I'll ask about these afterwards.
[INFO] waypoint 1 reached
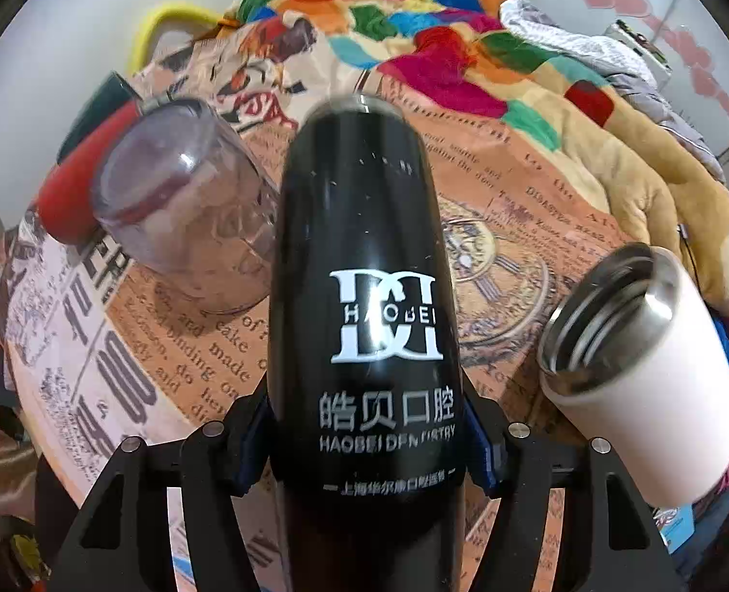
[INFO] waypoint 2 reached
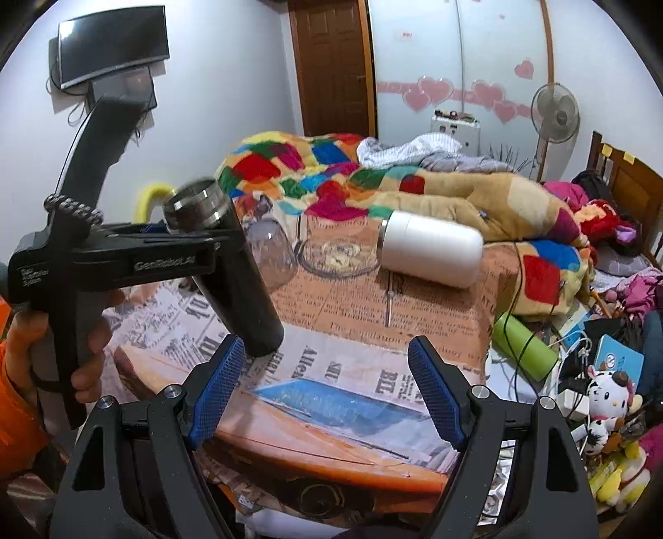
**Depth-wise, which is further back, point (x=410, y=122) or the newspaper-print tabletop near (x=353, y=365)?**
Point (x=410, y=122)

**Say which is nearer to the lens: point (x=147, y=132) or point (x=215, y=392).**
Point (x=215, y=392)

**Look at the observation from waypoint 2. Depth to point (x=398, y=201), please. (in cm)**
68.5 cm

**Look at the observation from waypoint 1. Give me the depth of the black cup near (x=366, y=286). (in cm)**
8.0 cm

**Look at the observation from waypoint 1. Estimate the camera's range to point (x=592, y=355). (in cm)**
8.6 cm

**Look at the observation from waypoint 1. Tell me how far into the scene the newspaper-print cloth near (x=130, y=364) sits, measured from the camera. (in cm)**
14.6 cm

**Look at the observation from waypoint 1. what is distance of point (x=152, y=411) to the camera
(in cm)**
13.9 cm

